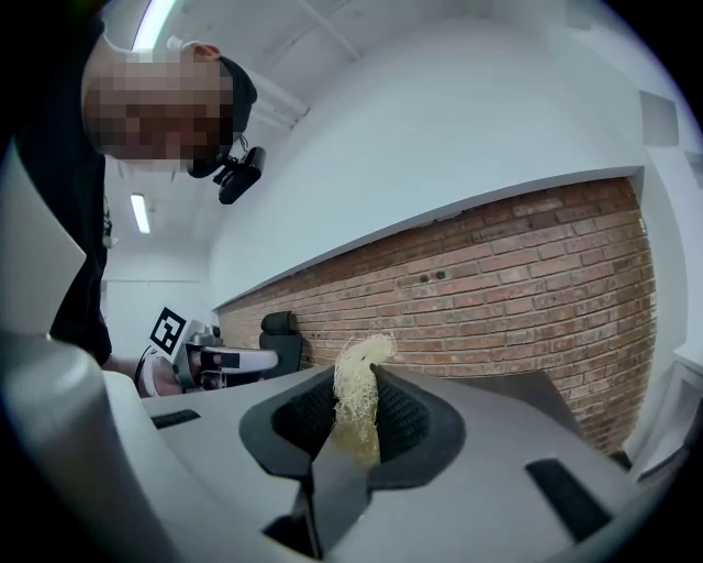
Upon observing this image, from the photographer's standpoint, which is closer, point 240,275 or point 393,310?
point 393,310

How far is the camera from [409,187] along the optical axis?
0.62 m

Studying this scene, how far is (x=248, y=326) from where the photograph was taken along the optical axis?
205.9 cm

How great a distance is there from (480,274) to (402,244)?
383 mm

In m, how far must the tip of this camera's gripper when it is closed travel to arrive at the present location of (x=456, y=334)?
0.73

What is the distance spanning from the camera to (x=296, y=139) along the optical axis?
116.3cm

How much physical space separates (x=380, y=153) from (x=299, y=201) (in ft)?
2.11

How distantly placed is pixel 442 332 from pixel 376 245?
1.798 ft

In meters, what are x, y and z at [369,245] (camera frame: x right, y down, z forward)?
(0.095, -0.228, 0.910)

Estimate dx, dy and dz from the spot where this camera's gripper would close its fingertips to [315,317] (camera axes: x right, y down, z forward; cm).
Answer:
(-26.3, 17.2, 108.7)

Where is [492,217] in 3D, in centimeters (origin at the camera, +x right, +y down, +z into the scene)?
(58.7, -29.2, 54.7)

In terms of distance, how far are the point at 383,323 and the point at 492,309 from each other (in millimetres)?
519

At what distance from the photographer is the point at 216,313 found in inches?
135.06

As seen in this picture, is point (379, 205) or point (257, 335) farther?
point (257, 335)

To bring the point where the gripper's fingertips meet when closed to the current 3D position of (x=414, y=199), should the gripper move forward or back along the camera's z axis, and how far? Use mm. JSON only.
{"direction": "forward", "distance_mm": 503}

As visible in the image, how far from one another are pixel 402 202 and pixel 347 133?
2.154 ft

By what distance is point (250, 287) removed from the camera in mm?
1591

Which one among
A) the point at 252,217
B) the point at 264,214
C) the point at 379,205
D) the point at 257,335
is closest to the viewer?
the point at 379,205

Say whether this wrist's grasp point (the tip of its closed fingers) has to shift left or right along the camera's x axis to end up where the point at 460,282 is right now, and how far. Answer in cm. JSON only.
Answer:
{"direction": "right", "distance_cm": 47.1}

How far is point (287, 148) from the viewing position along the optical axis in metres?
1.24

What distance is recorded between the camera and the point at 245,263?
170.2cm

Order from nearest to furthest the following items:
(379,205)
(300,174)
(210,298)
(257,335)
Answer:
(379,205) → (300,174) → (257,335) → (210,298)

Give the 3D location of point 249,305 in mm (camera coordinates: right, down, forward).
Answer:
(-1368, 246, 2008)

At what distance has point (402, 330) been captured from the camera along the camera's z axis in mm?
803

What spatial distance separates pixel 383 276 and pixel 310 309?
2.125 ft

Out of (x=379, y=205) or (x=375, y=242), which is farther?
(x=375, y=242)

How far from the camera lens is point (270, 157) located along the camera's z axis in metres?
1.45
